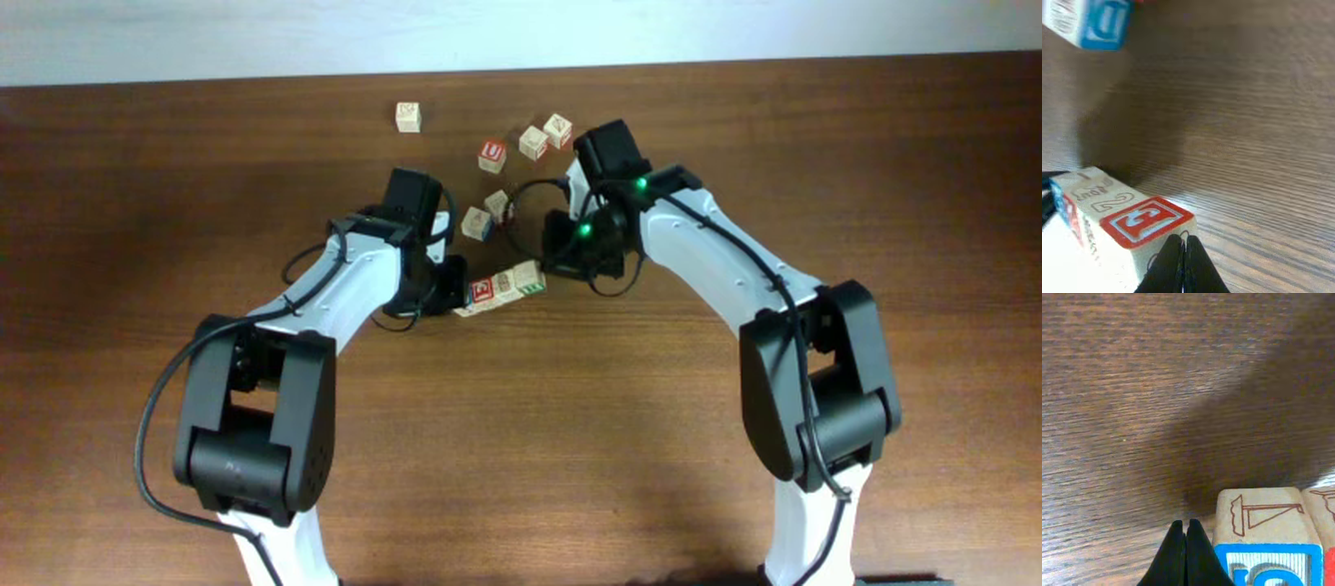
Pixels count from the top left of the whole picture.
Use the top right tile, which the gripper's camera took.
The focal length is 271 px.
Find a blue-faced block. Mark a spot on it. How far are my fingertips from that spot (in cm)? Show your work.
Where the fingertips would meet: pixel (1180, 247), depth ≈ 9.5 cm
Blue-faced block: pixel (1084, 20), depth ≈ 12.9 cm
Forward = object depth − fingertip depth = 12.9 − 9.5 = 3.4 cm
Right of the fingertips ≈ -4.6 cm
Down from the fingertips ≈ -9.7 cm
Total distance = √(forward² + right² + down²) = √(3.4² + (-4.6)² + (-9.7)²) = 11.3 cm
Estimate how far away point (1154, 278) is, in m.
0.06
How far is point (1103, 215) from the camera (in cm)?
11.9
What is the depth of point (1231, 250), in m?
0.16
